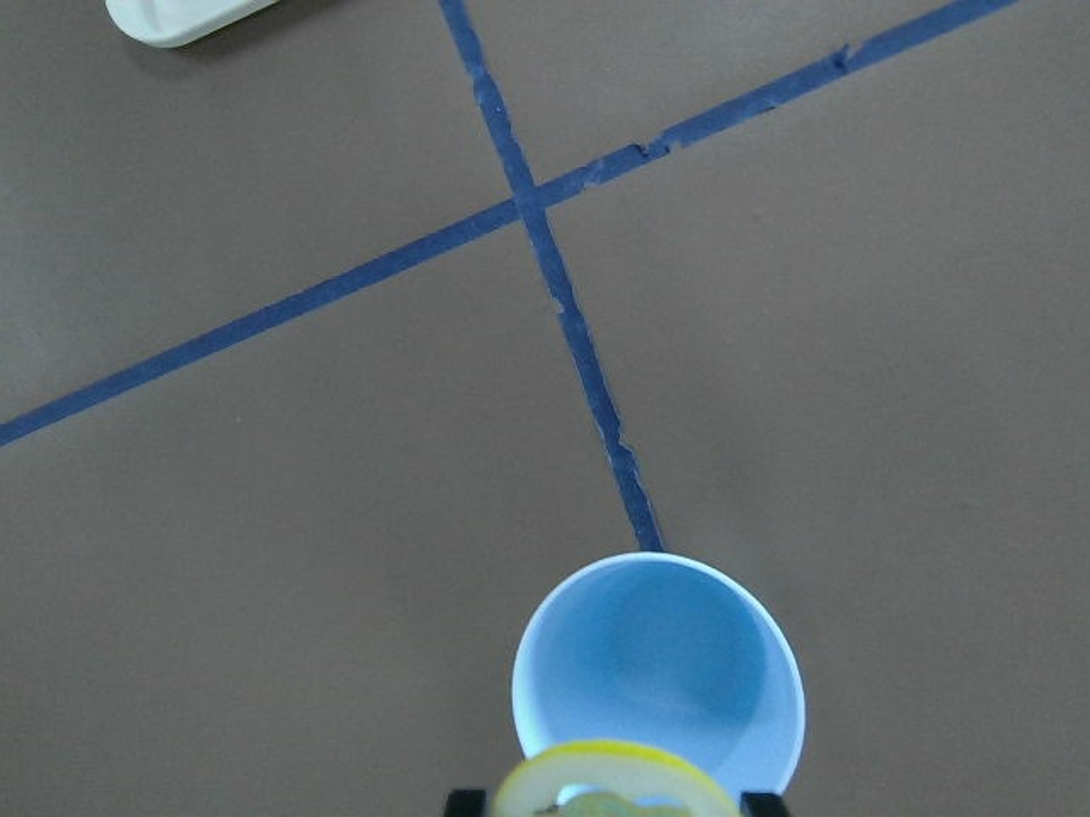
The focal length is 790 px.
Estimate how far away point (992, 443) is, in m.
0.27
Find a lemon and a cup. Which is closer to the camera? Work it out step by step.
Lemon: at (612, 775), depth ≈ 14.7 cm
Cup: at (659, 669), depth ≈ 28.4 cm
Depths: 14.7 < 28.4
Closer to the camera: lemon
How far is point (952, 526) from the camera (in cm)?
27.2
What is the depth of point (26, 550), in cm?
35.4
